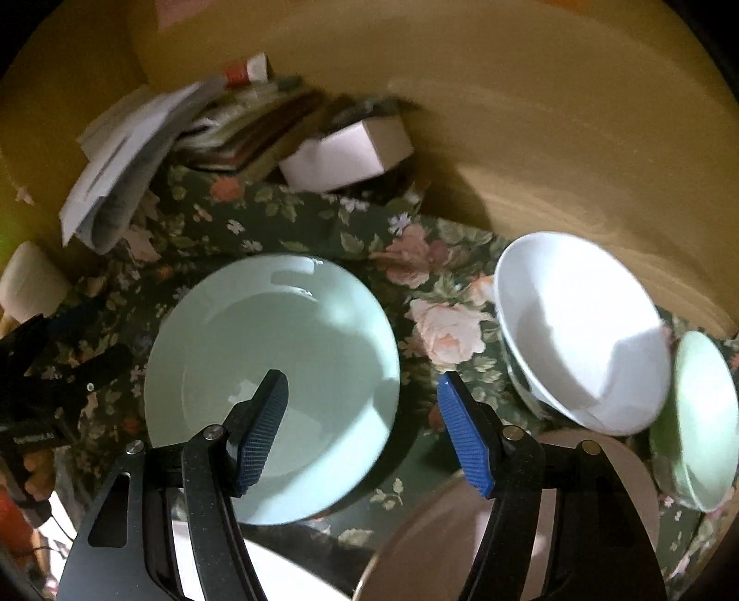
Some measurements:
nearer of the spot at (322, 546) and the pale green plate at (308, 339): spot at (322, 546)
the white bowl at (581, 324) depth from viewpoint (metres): 0.165
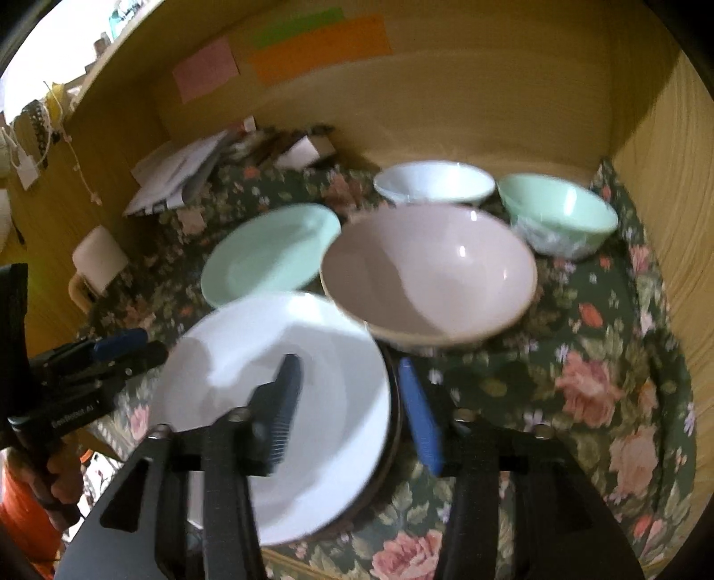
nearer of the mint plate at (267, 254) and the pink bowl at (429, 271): pink bowl
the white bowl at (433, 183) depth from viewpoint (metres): 0.341
